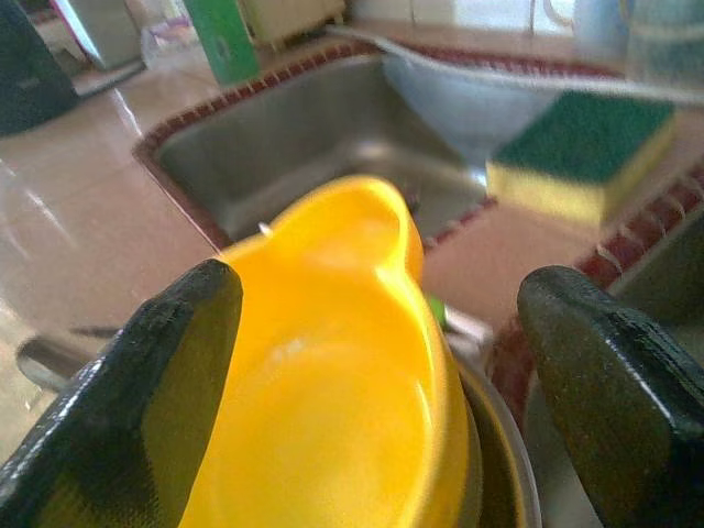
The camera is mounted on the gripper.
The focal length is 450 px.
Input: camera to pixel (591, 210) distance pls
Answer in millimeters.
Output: 213 millimeters
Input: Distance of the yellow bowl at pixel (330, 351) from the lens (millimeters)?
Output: 159 millimeters
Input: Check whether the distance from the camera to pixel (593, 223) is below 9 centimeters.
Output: no
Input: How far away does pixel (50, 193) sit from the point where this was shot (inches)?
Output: 17.1 inches
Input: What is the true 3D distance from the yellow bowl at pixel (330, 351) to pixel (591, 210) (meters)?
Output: 0.145 meters
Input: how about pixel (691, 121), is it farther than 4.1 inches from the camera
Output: yes
